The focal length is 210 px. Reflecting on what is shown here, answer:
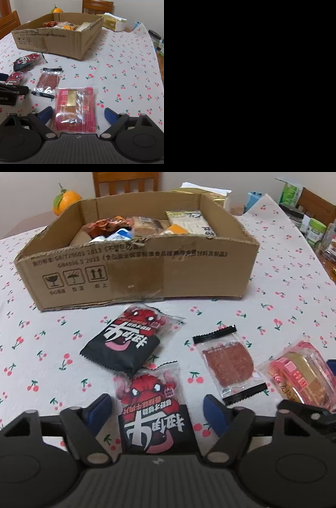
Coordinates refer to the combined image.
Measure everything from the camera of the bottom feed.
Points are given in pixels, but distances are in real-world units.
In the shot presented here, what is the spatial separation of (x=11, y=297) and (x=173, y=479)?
12.28 inches

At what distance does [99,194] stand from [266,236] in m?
1.00

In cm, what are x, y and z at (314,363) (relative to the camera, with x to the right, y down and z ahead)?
(14.3, 2.1, 16.0)

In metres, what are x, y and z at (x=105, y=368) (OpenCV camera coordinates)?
(-0.055, 0.025, 0.175)

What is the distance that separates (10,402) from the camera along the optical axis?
145 mm

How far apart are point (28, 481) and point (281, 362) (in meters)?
0.20

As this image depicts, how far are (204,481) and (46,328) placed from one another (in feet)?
0.72

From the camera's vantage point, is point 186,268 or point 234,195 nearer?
point 186,268

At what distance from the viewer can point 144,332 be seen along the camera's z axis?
0.575ft

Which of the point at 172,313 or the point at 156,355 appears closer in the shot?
the point at 156,355

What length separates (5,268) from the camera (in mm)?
284

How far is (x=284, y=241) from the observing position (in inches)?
14.60

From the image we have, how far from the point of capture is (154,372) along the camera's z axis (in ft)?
0.55

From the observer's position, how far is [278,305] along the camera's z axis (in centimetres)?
23.9

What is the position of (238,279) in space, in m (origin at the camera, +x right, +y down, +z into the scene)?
(0.077, -0.067, 0.210)

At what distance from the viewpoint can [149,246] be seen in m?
0.17

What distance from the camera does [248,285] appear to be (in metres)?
0.26

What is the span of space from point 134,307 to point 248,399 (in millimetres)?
141

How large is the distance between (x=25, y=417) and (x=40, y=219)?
0.62 m

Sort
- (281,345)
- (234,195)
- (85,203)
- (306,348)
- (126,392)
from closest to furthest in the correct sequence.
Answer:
(126,392) → (306,348) → (281,345) → (85,203) → (234,195)

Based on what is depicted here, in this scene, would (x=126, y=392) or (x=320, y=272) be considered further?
(x=320, y=272)

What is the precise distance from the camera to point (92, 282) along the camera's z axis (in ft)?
0.63

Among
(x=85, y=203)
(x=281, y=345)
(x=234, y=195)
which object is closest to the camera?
(x=281, y=345)
